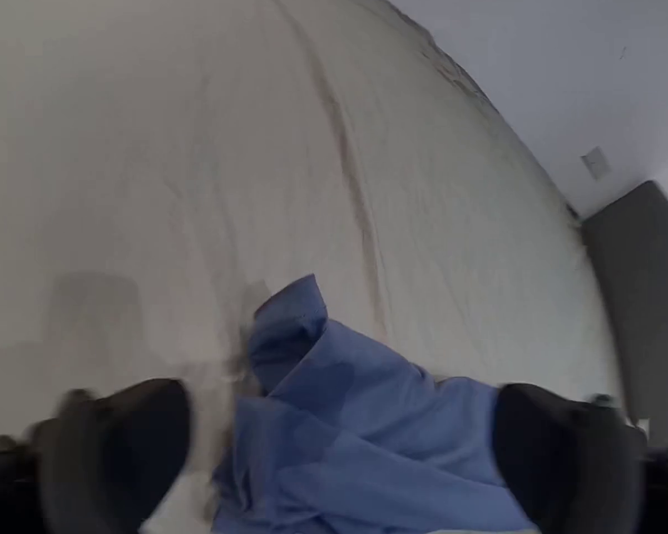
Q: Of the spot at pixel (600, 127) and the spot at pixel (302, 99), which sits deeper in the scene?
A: spot at pixel (600, 127)
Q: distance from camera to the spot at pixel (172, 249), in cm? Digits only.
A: 16.5
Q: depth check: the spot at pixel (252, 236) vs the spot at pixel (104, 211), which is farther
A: spot at pixel (252, 236)
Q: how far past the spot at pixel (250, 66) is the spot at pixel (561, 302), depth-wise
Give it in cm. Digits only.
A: 29.9
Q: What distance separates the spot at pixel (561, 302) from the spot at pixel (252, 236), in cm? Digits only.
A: 66.4
